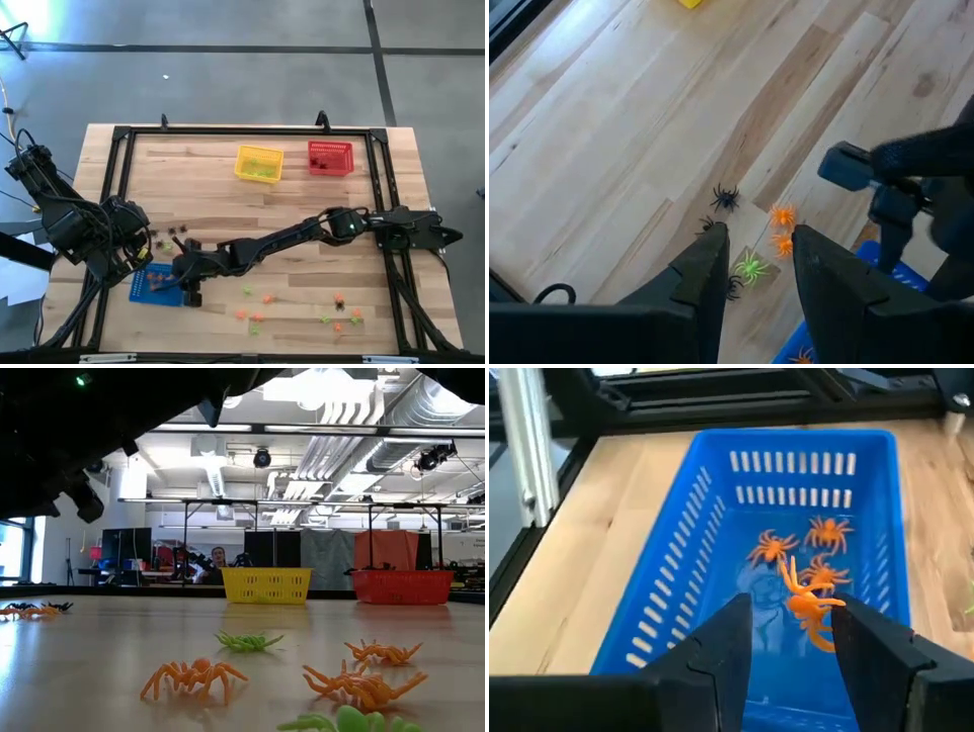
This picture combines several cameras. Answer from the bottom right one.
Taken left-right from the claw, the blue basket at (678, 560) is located 2.2 in to the left.
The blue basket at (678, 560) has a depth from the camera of 6.7 in.
